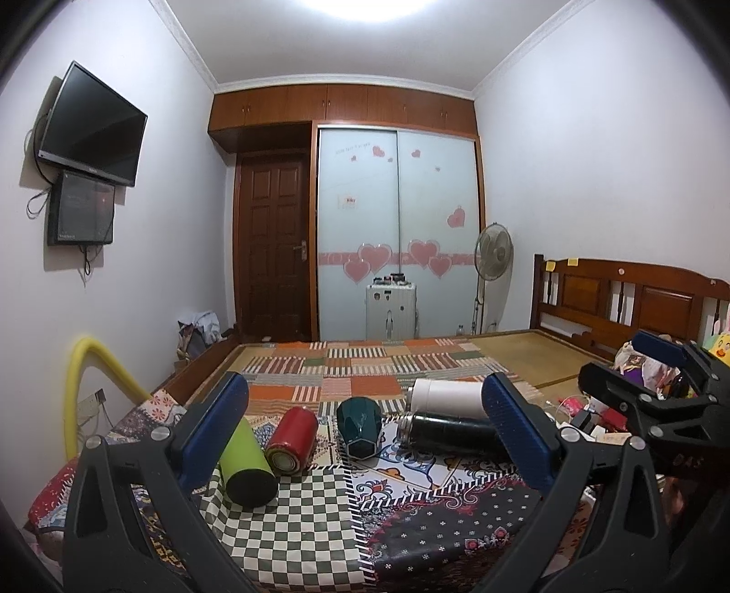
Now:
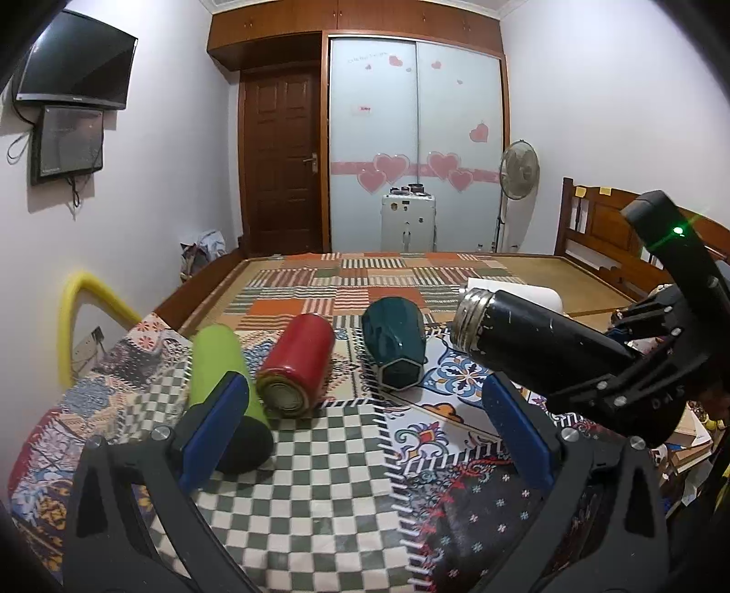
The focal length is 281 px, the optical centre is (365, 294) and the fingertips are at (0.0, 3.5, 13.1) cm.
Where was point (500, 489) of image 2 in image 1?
[424, 520]
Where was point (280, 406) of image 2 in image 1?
[281, 468]
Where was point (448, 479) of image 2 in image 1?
[389, 512]
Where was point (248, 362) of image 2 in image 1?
[255, 439]
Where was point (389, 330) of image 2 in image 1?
[354, 420]
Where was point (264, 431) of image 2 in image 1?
[273, 480]
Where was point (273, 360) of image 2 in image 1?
[275, 438]
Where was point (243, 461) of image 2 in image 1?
[257, 499]
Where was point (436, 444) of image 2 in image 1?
[384, 492]
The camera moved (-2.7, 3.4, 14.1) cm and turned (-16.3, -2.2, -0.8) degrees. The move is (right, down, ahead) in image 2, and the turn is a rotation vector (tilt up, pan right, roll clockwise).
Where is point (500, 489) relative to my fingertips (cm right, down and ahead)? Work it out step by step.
Match in image 1: (424, 520)
Lens distortion: too large to triangulate
Depth by eye ≈ 15.4 cm
Right of the camera ≈ 10.1 cm
Down from the camera ≈ 14.7 cm
Offset = (right, down, depth) - fingertips = (10.1, 14.7, 15.4) - (0.0, 3.5, 13.1) = (10.1, 11.2, 2.3) cm
Between the fingers? no
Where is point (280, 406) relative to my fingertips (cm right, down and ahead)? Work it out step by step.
Match in image 1: (281, 468)
Lens distortion: too large to triangulate
Depth by eye ≈ 23.4 cm
Right of the camera ≈ -7.8 cm
Down from the camera ≈ 10.3 cm
Offset = (right, down, depth) - fingertips = (-7.8, 10.3, 23.4) - (0.0, 3.5, 13.1) = (-7.8, 6.8, 10.3) cm
Between the fingers? no
